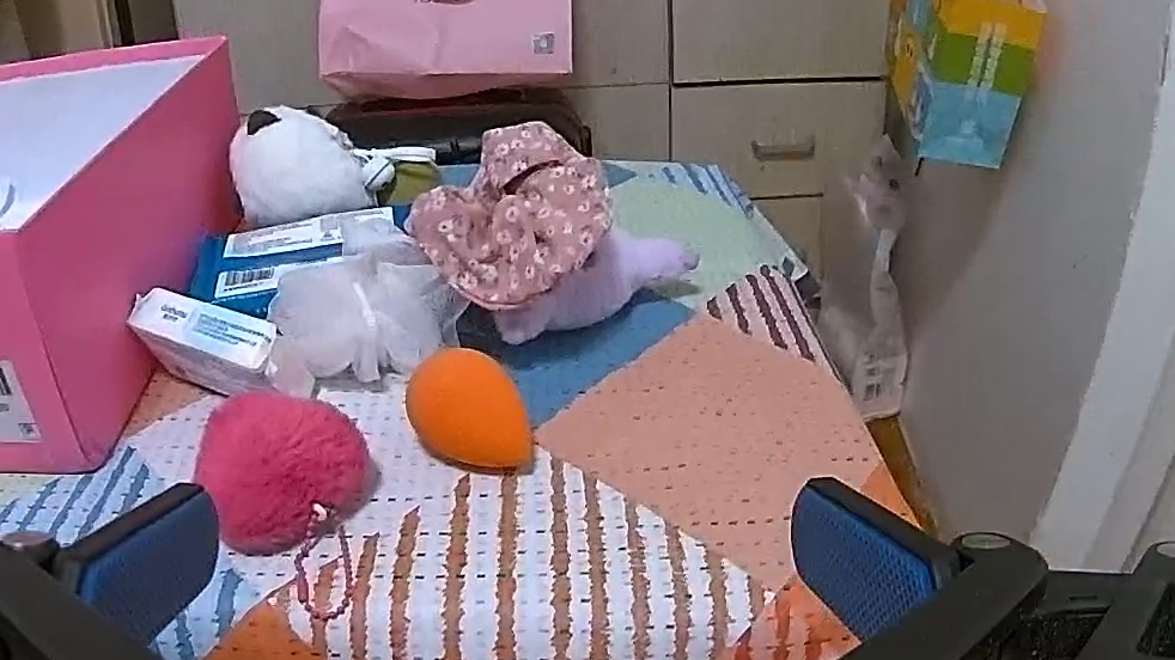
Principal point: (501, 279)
**Using a camera-centered coordinate system with x forward, y left, z up, where is the pink pompom, in cm?**
29.0, 7.5, -6.0

**x, y, z in cm of the white plush relative to the camera (x forward, y left, z up)?**
45.5, 10.8, 6.7

**where is the orange sponge relative to the camera? answer as x, y, z in cm, using x forward, y left, z up.**
31.7, 1.2, -4.2

